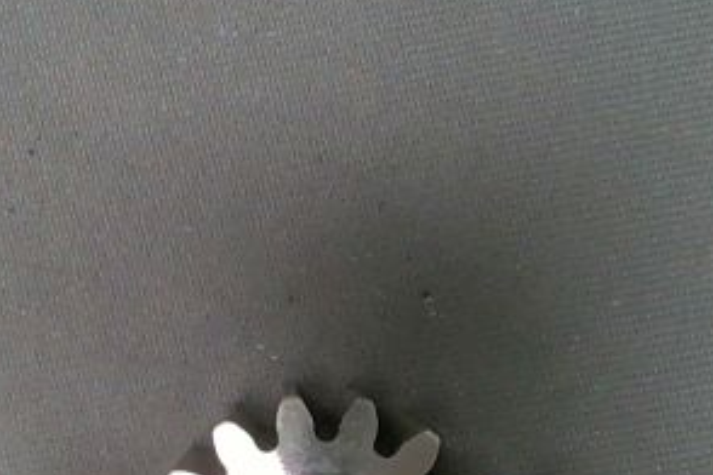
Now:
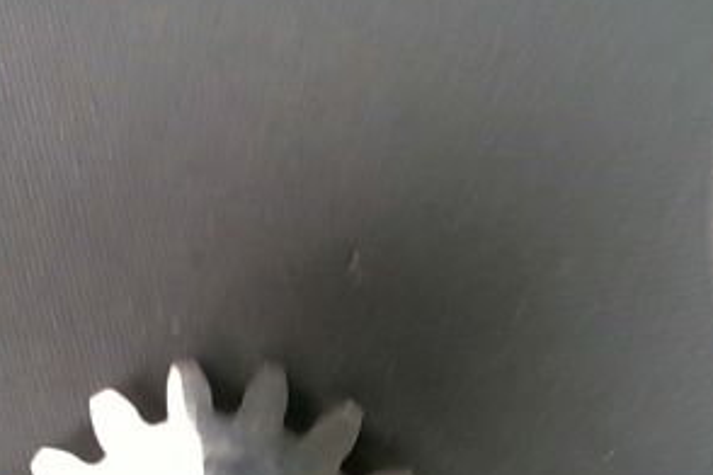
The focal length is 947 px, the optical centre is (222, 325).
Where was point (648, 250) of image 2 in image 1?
[690, 287]
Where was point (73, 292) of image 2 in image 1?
[186, 328]
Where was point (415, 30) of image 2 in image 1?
[481, 97]
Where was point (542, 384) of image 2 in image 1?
[595, 405]
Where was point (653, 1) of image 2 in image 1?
[693, 67]
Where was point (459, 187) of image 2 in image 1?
[521, 234]
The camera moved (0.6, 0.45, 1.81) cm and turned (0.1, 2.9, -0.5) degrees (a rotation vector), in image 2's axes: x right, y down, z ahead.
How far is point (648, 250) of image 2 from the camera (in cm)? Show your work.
Match in image 1: (690, 287)
Lens distortion: small
With the camera's turn undone = (690, 287) rotated by (-0.1, -2.9, 0.5) degrees = (632, 293)
Parallax in y = 293 - 250 = 43 px
Pixels from centre = 293 - 325 = -32 px
Depth = (focal length * move down - pixels from centre * move ahead) / parallax = (947 * 0.45 - (-32) * 1.81) / 43 = (426.15 - (-57.92)) / 43 = 484.07 / 43 = 11.3 cm
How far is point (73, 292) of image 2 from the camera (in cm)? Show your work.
Match in image 1: (186, 328)
Lens distortion: small
With the camera's turn undone = (186, 328) rotated by (-0.1, -2.9, 0.5) degrees = (138, 329)
Parallax in x = 138 - 73 = 65 px
Pixels from centre = 138 - 222 = -84 px
Depth = (focal length * move right - pixels from centre * move ahead) / parallax = (947 * 0.6 - (-84) * 1.81) / 65 = (568.2 - (-152.04)) / 65 = 720.24 / 65 = 11.1 cm
